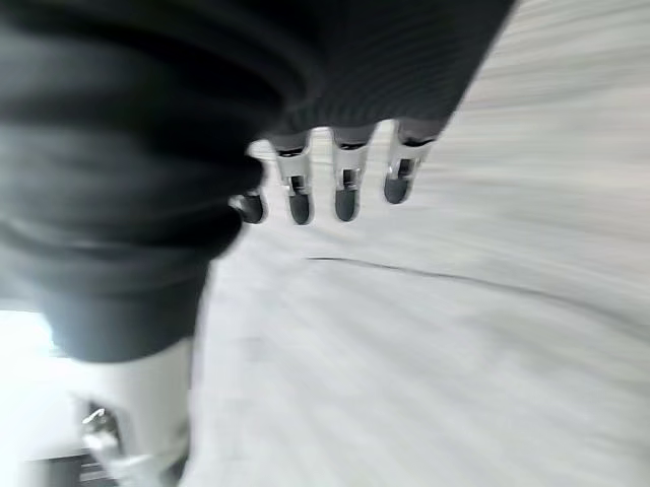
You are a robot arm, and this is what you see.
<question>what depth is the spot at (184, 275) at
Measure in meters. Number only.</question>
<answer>0.150</answer>
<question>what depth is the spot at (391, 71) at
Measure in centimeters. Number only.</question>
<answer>9.8</answer>
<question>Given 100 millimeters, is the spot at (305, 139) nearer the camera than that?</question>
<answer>No.</answer>
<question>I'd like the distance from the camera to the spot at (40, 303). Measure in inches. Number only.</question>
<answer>5.2</answer>
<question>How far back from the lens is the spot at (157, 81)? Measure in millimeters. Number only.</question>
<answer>60</answer>
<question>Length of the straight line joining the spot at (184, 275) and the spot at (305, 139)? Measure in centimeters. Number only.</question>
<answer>11.9</answer>
